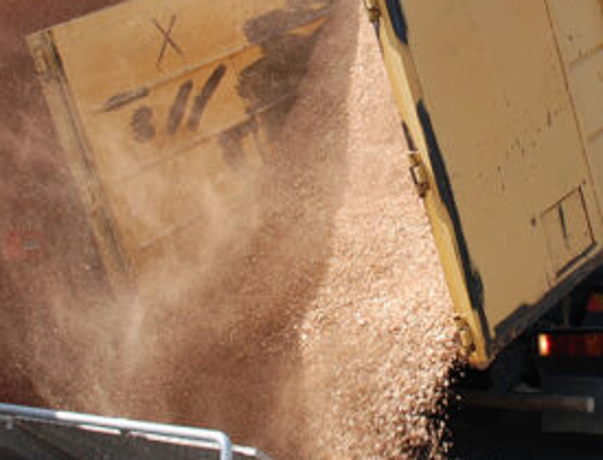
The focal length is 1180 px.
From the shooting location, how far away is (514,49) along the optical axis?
5.22 m

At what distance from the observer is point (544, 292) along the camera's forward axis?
534cm

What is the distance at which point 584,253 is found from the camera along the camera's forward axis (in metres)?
5.63

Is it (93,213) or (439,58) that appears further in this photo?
(93,213)

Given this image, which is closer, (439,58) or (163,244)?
(439,58)

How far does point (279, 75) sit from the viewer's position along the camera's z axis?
242 inches

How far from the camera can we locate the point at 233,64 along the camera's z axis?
605 cm

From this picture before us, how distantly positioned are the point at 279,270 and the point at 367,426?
953 millimetres

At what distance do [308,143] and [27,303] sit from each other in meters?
2.00

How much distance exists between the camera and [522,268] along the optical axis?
204 inches

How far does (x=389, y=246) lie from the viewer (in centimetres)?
542

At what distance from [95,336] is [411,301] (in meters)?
1.90

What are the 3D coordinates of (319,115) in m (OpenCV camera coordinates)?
(0.09, -0.59, 6.00)

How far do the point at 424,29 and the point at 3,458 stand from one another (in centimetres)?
268

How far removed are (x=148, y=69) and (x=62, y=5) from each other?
1.56 meters

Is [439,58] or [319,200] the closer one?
[439,58]

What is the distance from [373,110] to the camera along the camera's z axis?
5.77 meters

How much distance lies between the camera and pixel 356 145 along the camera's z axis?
5770 mm

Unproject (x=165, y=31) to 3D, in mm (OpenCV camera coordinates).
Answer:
(-684, -998, 5914)

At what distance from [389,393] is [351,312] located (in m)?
0.43

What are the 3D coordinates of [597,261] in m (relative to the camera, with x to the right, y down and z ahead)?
(1.46, 0.16, 5.76)
